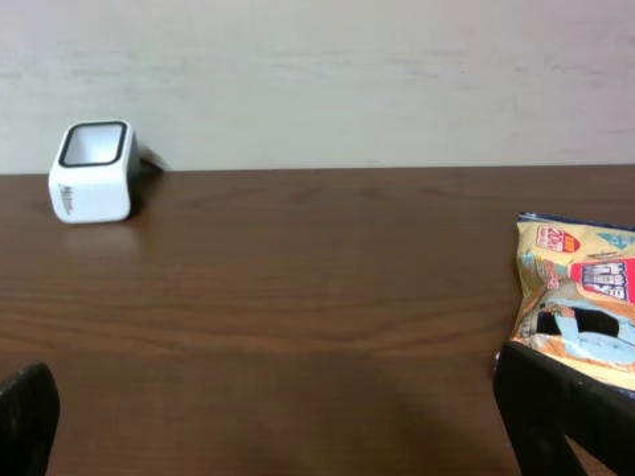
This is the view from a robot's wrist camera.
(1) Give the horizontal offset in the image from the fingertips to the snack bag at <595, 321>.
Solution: 21.0 cm right
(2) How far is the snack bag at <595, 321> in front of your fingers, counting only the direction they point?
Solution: about 15.4 cm
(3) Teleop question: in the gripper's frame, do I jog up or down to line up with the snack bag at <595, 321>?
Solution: down
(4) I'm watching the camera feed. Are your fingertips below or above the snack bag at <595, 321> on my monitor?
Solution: below
